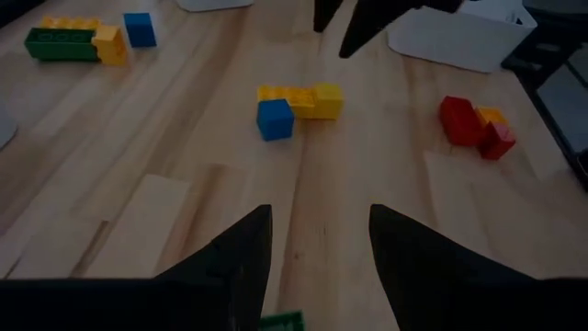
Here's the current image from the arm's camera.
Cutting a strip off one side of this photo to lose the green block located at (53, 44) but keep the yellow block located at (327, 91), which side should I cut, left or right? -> Left
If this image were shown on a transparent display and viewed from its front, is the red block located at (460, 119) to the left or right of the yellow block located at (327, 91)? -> Right
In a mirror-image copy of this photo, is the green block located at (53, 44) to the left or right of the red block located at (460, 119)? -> Right
